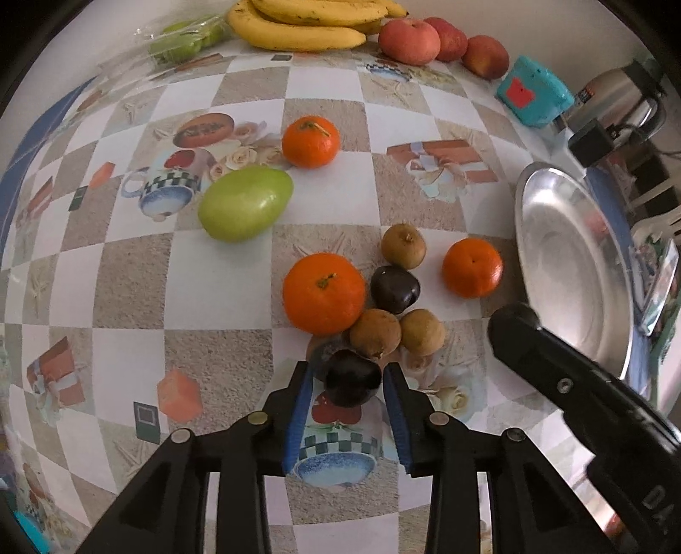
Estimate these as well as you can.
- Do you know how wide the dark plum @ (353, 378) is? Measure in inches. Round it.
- Roughly 1 inch
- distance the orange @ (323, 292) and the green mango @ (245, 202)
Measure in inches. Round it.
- Roughly 2 inches
